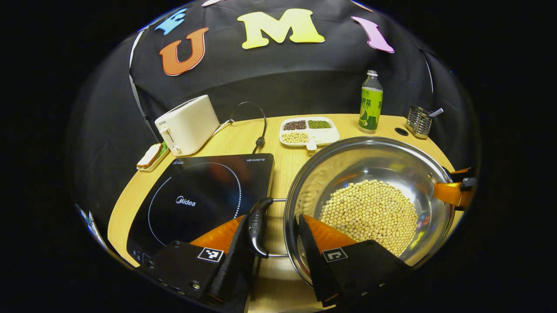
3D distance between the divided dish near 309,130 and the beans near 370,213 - 0.260 meters
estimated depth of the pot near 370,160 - 0.196 meters
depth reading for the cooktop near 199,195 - 0.178 meters
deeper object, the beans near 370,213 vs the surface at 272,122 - the surface at 272,122
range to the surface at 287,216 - 0.127 meters
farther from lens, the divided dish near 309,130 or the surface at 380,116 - the surface at 380,116
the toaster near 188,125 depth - 0.321 meters
